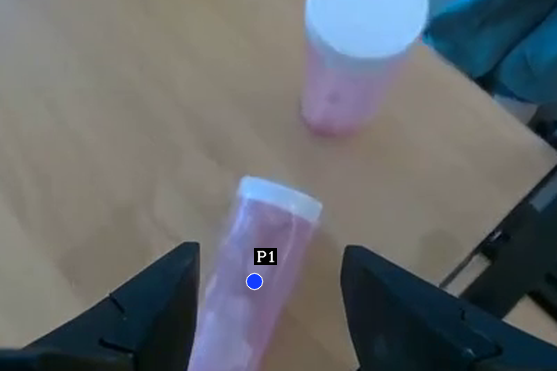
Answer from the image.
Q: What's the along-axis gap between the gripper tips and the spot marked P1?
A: 2.8 cm
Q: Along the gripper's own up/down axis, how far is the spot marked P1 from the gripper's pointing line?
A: 2.2 cm down
